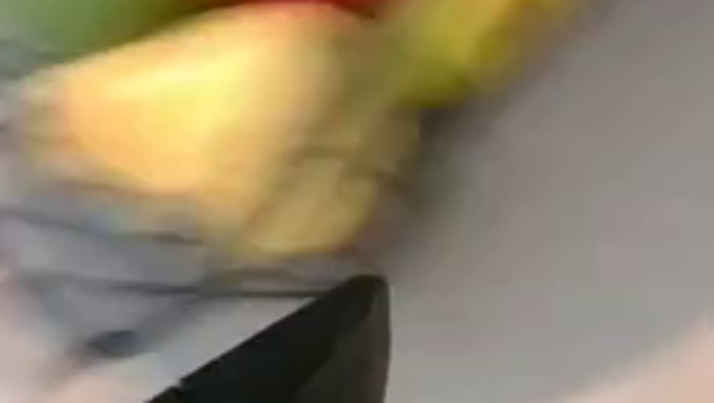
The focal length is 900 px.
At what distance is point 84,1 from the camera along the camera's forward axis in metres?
0.264

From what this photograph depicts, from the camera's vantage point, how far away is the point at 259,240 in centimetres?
23.9

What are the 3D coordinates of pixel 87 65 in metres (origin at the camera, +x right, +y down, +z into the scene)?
(-0.065, -0.034, 0.235)

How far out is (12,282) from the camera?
33.9 centimetres

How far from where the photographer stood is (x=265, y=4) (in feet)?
0.811

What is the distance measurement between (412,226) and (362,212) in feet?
0.052

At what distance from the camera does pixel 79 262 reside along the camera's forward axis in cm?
32.9

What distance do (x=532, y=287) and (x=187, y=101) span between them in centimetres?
10.8

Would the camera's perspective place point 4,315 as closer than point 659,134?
No

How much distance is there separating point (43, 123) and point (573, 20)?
0.496ft

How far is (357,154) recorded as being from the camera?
0.851 ft

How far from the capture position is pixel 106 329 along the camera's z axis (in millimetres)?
317

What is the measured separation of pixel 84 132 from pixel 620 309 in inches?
5.74

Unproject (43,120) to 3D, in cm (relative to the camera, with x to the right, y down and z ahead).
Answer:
(-7.5, -2.0, 23.6)

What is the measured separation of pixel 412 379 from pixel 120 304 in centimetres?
10.8

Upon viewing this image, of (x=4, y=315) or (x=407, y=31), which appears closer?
(x=407, y=31)

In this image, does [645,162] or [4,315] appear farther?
[4,315]

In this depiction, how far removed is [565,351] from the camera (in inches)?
9.72

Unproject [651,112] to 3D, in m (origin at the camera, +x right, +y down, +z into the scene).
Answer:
(0.086, -0.026, 0.253)

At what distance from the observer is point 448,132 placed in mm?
279

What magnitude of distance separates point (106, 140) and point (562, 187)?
12.3 cm
